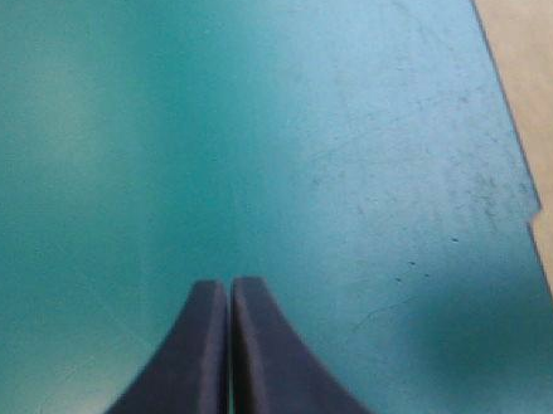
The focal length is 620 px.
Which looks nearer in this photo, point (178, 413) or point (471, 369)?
point (178, 413)

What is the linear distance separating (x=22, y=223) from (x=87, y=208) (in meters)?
0.049

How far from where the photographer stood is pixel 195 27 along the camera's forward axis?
1.486 feet

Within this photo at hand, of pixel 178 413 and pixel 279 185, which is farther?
pixel 279 185

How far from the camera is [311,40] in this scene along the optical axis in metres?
0.440

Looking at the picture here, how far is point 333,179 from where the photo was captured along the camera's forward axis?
41.4 cm

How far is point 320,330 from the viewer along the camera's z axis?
0.393 metres

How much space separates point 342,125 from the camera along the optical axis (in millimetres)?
423

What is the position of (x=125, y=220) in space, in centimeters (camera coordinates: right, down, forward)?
(-10.4, 1.0, 42.4)

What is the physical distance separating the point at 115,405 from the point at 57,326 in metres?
0.364

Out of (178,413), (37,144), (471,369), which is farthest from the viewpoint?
(37,144)

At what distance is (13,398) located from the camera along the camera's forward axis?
40.4 centimetres

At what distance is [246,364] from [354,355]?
30.9 centimetres

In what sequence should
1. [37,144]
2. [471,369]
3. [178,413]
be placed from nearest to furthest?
[178,413] < [471,369] < [37,144]

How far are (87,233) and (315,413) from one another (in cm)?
37.4

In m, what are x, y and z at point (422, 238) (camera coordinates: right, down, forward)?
(0.090, 0.019, 0.399)

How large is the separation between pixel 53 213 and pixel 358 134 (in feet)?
0.718

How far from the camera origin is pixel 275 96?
433 millimetres

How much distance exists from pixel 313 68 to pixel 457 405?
23.0cm

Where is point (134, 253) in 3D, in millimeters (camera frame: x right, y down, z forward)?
(-96, 32, 417)

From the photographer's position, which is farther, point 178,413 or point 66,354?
point 66,354

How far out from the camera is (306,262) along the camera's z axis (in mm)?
404

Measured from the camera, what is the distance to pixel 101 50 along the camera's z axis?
458mm
